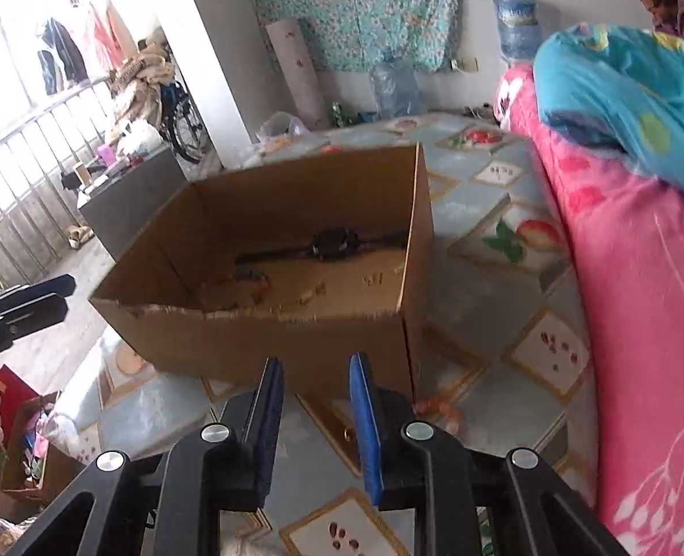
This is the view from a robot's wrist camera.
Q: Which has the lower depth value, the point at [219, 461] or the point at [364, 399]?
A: The point at [219, 461] is the nearer one.
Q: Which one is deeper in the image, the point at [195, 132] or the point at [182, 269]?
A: Farther: the point at [195, 132]
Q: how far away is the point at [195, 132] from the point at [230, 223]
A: roughly 214.4 centimeters
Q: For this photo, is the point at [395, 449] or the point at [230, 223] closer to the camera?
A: The closer one is the point at [395, 449].
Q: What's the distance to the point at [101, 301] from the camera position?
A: About 27.3 centimeters from the camera.
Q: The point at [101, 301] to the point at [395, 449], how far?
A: I'd say 30.8 centimeters.
